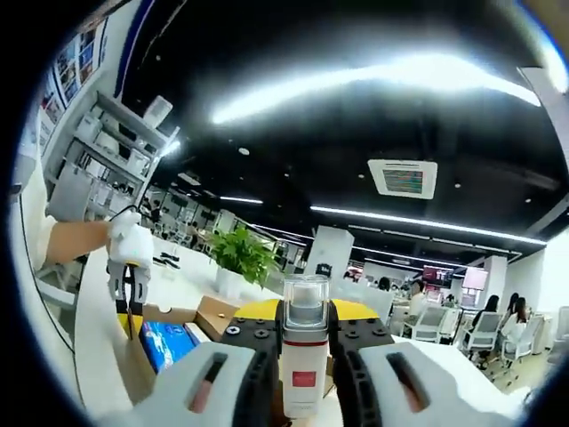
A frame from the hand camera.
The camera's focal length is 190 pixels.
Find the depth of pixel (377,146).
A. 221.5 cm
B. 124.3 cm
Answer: A
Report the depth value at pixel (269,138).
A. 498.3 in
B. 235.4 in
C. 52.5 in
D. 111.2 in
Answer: D
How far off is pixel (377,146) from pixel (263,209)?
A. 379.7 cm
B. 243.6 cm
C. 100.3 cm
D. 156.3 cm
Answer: A
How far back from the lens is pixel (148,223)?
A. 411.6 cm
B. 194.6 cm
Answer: A
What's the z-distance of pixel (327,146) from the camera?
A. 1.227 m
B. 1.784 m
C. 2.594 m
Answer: C
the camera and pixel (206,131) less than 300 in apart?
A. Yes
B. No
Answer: A
